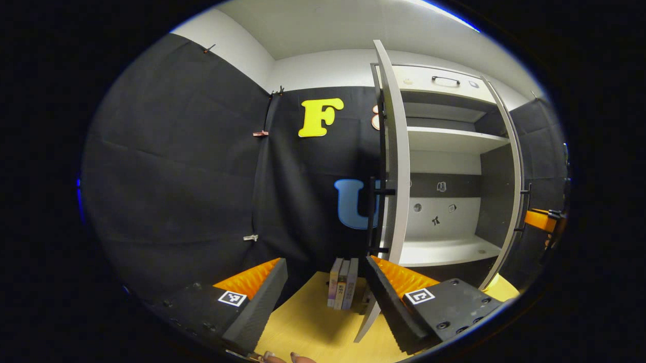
Q1. Which is at less depth: the cabinet @ (447,144) or the spot at (222,132)?
A1. The cabinet @ (447,144)

Q2. So which is further, the spot at (305,216) or the spot at (437,243)?
A2. The spot at (305,216)

Q3. I want the depth gap: how far behind the spot at (415,221) is the spot at (346,70)?
A3. 44.3 cm

Q4. If I'm looking through this camera, how far away is the spot at (216,75)?
A4. 50.2 cm

